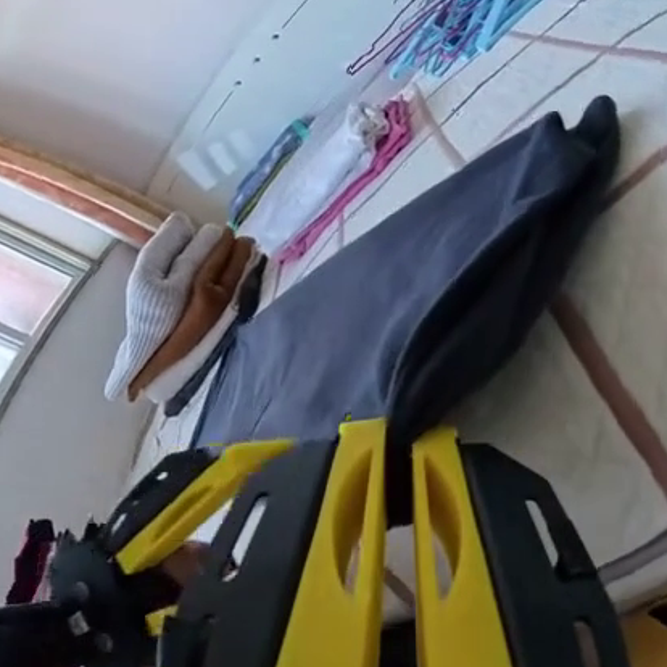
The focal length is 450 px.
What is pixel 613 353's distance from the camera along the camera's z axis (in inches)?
7.26

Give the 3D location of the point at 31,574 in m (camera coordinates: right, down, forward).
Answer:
(-0.603, 0.396, 0.686)

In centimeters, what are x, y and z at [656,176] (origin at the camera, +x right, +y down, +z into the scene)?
(16.6, -9.9, 20.7)

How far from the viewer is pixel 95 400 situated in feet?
5.151

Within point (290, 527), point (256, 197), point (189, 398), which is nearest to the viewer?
point (290, 527)

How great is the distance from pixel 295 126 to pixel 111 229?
928mm

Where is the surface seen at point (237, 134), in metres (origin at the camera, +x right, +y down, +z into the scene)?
(-0.466, -0.969, 2.156)

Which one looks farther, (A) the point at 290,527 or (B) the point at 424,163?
(B) the point at 424,163

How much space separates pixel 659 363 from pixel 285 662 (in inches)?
7.61

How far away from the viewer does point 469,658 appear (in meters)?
0.054

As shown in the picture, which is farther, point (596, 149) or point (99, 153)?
point (99, 153)

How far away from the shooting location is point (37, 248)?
2.119 meters

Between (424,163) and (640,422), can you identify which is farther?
(424,163)

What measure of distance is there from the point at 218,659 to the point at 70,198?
2.370 meters

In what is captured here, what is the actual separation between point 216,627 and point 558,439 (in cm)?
18.5

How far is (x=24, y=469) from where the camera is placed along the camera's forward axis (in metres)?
1.264

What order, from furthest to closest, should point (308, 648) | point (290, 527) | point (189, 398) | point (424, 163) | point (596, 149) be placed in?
point (189, 398) > point (424, 163) > point (596, 149) > point (290, 527) > point (308, 648)

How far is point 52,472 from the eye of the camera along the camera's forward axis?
1.309 m

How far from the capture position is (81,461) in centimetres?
139.2

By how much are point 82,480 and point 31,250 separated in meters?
1.379

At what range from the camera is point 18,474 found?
1241mm

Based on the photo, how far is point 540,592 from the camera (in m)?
0.062

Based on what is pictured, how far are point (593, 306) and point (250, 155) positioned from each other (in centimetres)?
225.4
